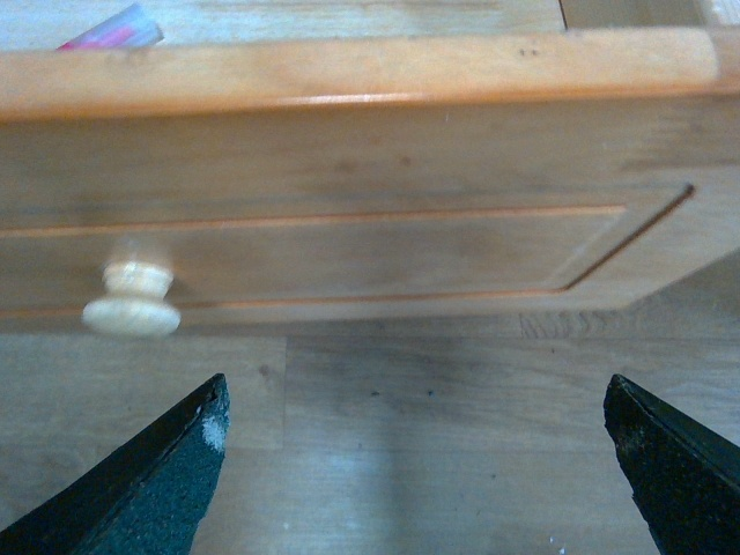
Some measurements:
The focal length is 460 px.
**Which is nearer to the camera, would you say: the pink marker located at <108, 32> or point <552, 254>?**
Point <552, 254>.

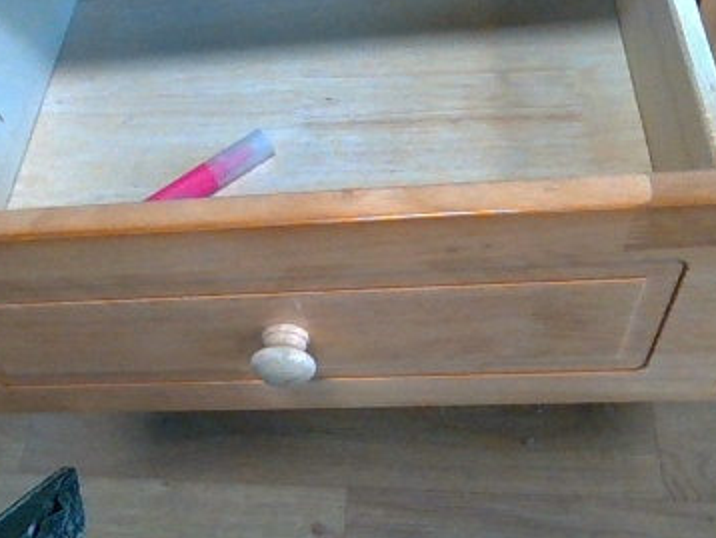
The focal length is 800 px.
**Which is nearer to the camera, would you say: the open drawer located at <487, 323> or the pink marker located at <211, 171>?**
The open drawer.

